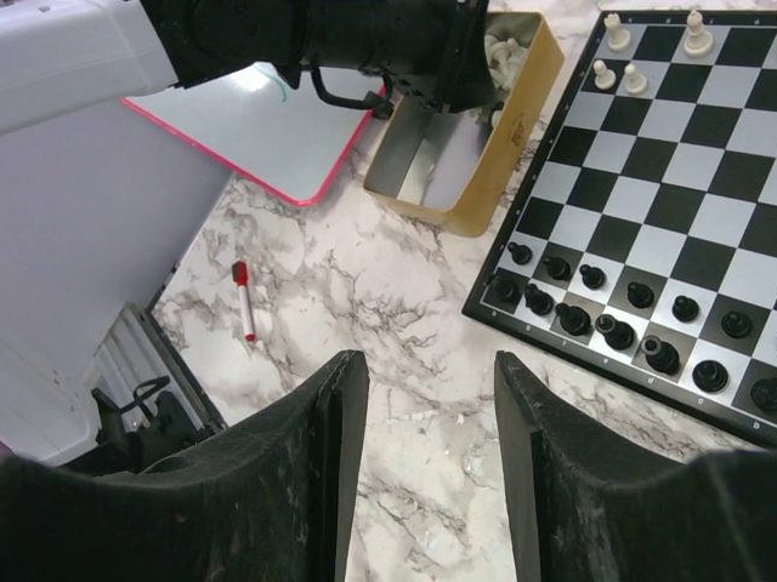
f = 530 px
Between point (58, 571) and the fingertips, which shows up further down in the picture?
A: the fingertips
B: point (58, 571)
B
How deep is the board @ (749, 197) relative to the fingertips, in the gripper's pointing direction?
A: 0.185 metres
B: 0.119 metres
A
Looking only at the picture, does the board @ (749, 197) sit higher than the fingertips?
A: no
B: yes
B
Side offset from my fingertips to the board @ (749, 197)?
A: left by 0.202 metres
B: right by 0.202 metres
B
